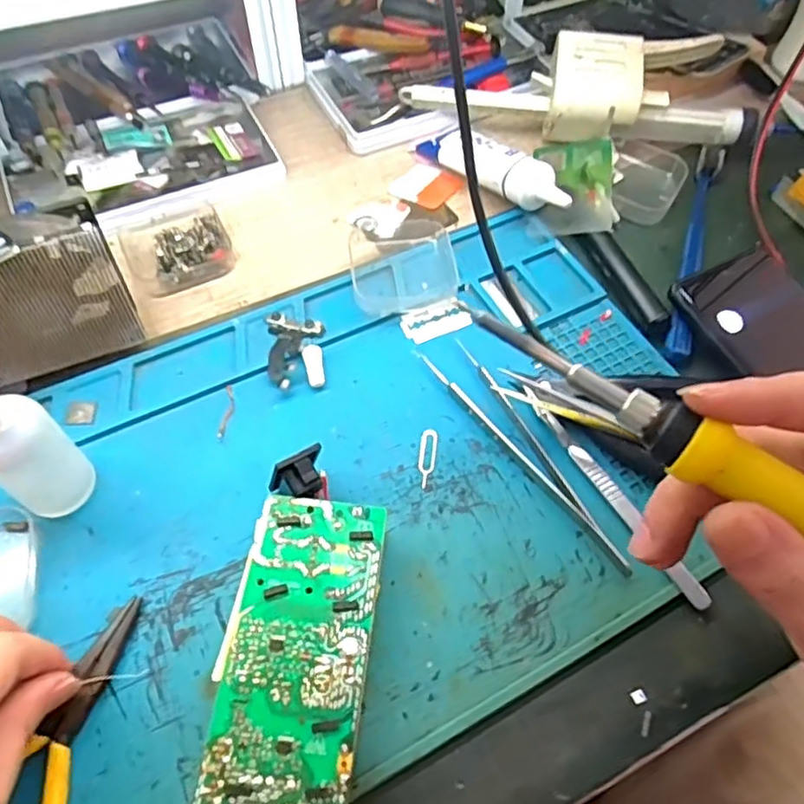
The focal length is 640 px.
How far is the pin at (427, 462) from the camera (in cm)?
33.3
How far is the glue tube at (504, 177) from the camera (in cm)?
43.0
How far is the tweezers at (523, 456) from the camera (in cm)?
33.1
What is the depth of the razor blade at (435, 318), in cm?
37.9
